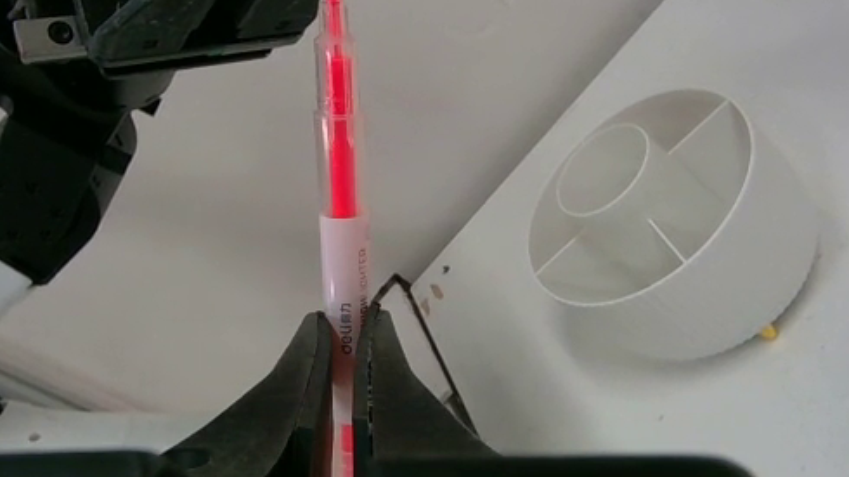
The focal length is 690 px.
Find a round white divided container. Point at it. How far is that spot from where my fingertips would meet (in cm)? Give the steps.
Where the fingertips would meet: pixel (353, 325), depth ~ 14.9 cm
Round white divided container: pixel (673, 236), depth ~ 36.3 cm
Forward = object depth - fingertip depth = 36.3 - 14.9 = 21.4 cm
Right of the fingertips ~ 16.3 cm
Down from the fingertips ~ -1.9 cm
Distance = sqrt(forward**2 + right**2 + down**2) = sqrt(21.4**2 + 16.3**2 + (-1.9)**2) = 27.0 cm
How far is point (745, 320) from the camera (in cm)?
35.9
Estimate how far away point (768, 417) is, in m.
0.35
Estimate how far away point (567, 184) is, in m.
0.41
